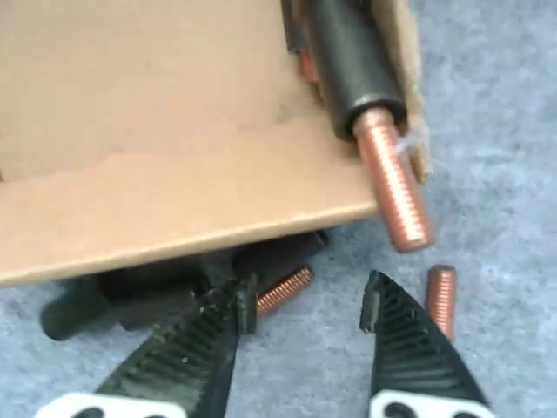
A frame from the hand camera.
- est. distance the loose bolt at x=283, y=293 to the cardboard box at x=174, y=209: 5.8 cm
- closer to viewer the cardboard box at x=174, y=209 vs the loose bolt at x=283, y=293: the cardboard box
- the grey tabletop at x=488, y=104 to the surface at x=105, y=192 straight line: 12.9 cm
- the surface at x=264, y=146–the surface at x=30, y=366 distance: 15.6 cm
